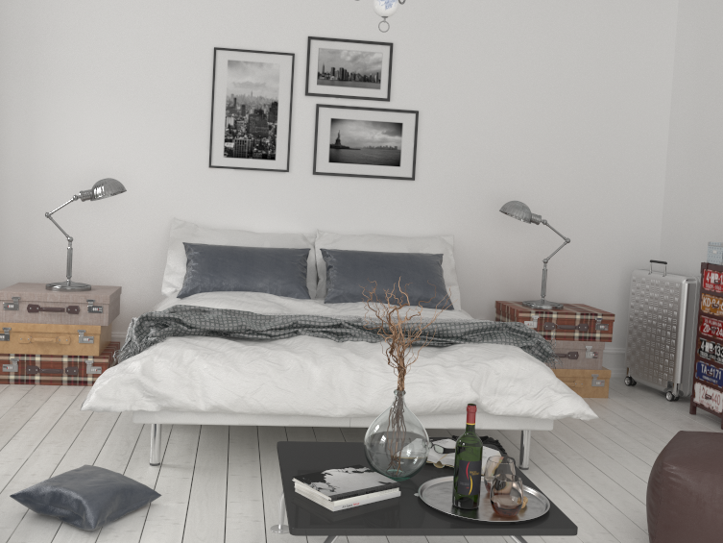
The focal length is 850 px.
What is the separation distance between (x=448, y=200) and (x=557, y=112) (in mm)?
1010

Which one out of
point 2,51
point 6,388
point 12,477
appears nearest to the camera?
point 12,477

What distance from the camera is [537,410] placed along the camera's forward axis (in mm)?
3713

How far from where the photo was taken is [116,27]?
5617mm

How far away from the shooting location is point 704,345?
5.15 metres

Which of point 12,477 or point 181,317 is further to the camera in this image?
point 181,317

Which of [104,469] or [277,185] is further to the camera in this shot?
[277,185]

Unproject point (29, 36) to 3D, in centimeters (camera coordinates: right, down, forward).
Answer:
(-219, -155, 554)

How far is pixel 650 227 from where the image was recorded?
6279 mm

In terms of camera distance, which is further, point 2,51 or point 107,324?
point 2,51

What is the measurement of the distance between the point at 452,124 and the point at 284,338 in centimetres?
257

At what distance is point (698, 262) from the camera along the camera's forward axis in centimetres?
577

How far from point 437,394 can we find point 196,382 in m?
1.03

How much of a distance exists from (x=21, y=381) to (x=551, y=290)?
11.9ft

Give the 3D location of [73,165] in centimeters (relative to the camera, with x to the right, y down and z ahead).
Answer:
(-193, -71, 566)

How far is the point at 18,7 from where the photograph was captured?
5520 mm

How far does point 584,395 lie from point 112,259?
3.26 metres

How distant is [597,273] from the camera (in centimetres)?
625

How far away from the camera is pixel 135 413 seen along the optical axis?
3607mm

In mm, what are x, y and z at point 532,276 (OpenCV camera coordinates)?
(1238, 34, 6186)

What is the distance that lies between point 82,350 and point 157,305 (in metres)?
0.64

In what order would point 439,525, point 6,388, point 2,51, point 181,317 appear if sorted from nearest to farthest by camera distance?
point 439,525, point 181,317, point 6,388, point 2,51

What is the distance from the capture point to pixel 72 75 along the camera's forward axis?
561cm
